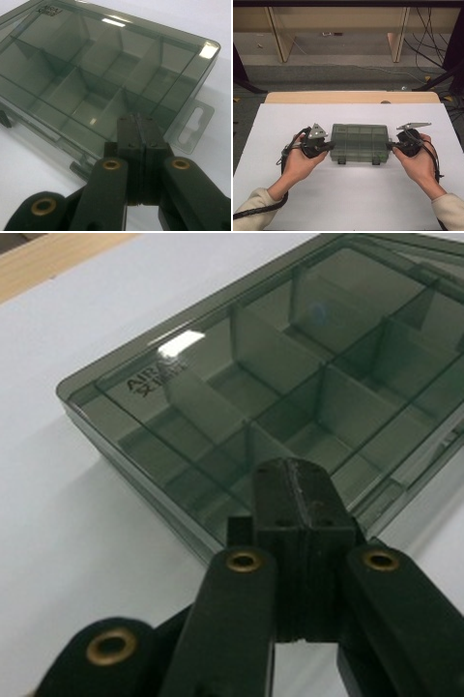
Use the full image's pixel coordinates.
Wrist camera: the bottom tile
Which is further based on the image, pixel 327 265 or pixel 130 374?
pixel 327 265

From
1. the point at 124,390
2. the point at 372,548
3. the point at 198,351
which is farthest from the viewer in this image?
the point at 198,351

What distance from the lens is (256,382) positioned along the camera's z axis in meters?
0.229

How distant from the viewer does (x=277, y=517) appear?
80 mm

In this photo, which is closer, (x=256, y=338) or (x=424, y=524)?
(x=424, y=524)

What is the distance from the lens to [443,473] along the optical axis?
204 mm

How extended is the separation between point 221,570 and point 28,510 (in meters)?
0.167

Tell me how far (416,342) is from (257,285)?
89 mm

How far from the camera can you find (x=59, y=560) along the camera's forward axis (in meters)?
0.190

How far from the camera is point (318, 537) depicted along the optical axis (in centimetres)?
7.6

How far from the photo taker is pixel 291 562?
3.05 inches

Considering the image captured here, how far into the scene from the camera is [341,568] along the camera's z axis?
0.072m

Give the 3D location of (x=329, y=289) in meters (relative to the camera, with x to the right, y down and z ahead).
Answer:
(0.055, -0.098, 0.233)

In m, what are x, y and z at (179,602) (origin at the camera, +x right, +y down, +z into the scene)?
(-0.022, 0.058, 0.177)

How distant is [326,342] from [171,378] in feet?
0.319

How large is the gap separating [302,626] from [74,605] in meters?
0.130

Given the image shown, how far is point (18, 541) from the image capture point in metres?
0.196
